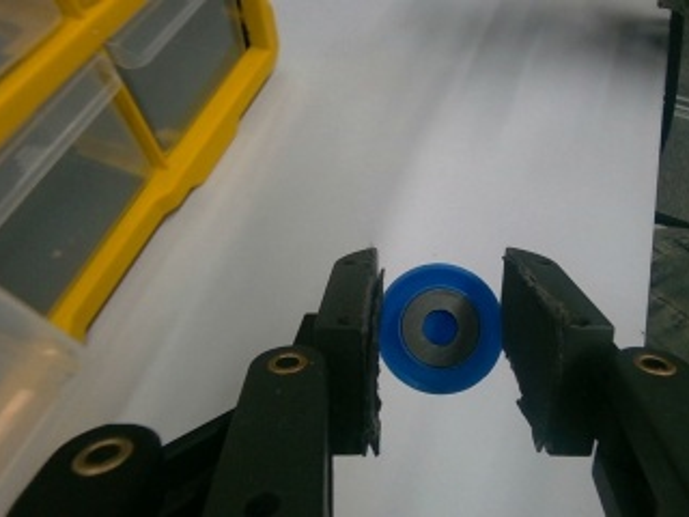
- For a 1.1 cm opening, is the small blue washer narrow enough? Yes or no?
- no
